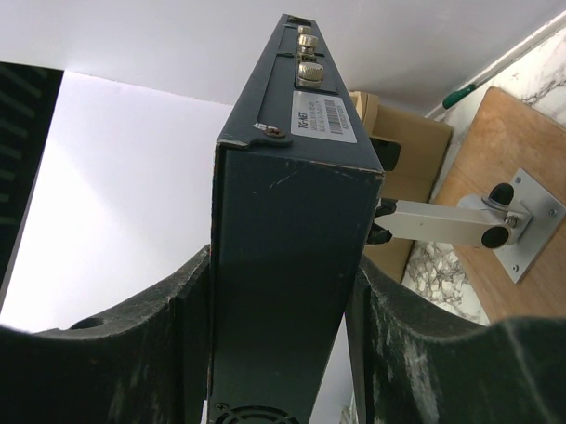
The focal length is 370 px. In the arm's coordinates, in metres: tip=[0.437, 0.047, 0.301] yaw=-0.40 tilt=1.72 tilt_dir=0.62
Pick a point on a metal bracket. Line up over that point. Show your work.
Metal bracket: pixel (548, 212)
Where the gripper would land: right of the image
Error right in the image ≈ 0.011 m, ignoring height (the point only appears left of the landing spot because of the viewpoint)
Error up in the image ≈ 0.221 m
Image right, in the arm's axes = (cos(yaw), sin(yaw)) = (cos(-0.40), sin(-0.40)) = (0.921, -0.389)
Image up, in the arm's axes = (-sin(yaw), cos(yaw)) = (0.389, 0.921)
Move = error right × image right + error up × image up = 0.011 × (0.921, -0.389) + 0.221 × (0.389, 0.921) = (0.096, 0.199) m
Goal = tip + move = (0.437, 0.047) + (0.096, 0.199) = (0.533, 0.246) m
Length of the move = √(0.096² + 0.199²) = 0.221 m
Lined up before the move (within 0.02 m)? 0.221 ≥ 0.02, so no
